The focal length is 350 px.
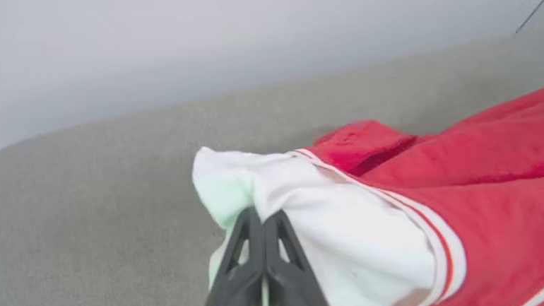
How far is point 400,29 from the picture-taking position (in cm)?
55.8

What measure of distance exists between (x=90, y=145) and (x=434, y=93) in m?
0.43

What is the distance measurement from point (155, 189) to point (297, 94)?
0.20 m

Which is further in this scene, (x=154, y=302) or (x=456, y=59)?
(x=456, y=59)

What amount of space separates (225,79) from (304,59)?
0.13m

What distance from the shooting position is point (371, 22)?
0.53m

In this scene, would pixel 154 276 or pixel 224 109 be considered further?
pixel 224 109

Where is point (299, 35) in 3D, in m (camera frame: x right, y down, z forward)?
(0.038, -0.168, 0.508)

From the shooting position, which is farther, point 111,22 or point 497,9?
point 497,9

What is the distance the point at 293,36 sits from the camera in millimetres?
507

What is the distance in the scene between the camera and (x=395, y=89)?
0.46m

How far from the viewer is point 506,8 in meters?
0.58

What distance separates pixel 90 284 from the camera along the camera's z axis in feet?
1.05

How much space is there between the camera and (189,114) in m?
0.42

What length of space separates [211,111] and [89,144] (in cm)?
14.5

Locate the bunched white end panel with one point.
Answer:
(352, 238)

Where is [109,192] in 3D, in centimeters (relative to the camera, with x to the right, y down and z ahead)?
(-17.4, 4.3, 36.5)

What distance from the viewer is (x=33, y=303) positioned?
31.2 cm
